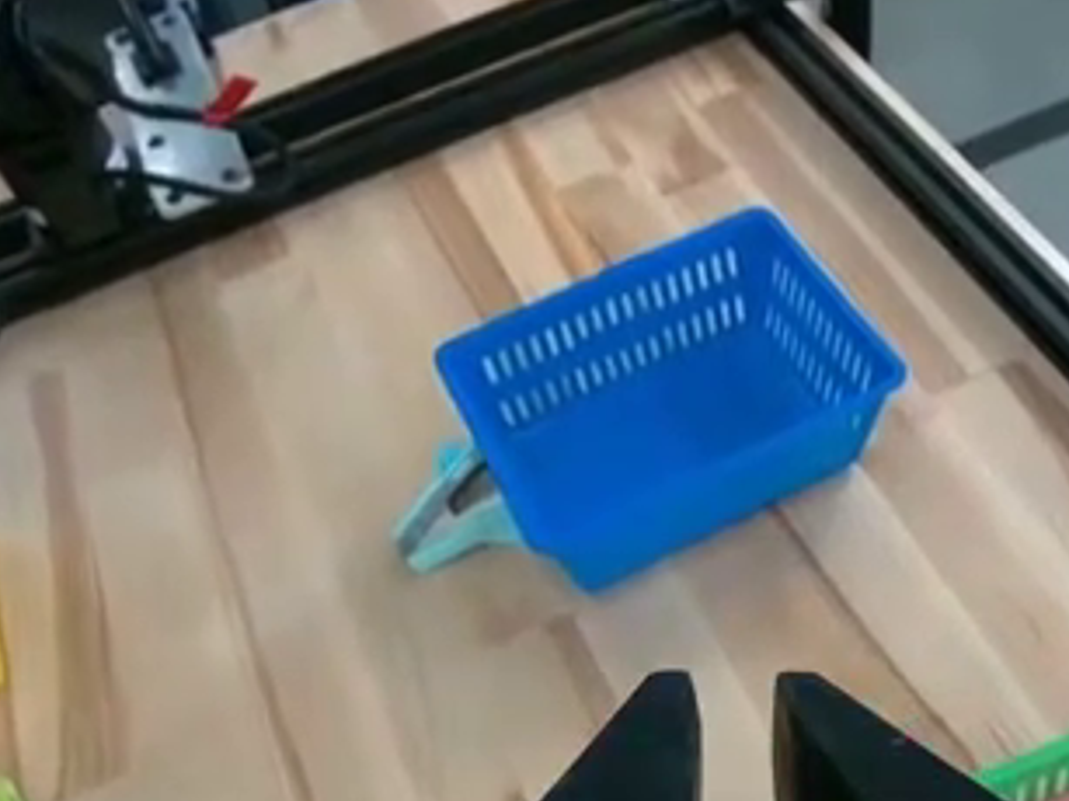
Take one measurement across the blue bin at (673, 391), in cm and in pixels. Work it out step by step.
Actual span ≈ 12.0 cm
Opposite edges: (619, 264), (745, 517)
Span in the image = √((745 - 619)² + (517 - 264)²) = 283 px
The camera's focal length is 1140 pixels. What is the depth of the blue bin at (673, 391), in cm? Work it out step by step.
Depth = focal length · actual span / span in the image = 1140 · 12.0 / 283 = 48.3 cm
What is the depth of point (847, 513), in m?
0.459
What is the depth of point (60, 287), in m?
0.581
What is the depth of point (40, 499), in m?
0.515
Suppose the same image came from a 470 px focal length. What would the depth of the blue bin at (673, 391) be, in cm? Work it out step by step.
Depth = focal length · actual span / span in the image = 470 · 12.0 / 283 = 19.9 cm
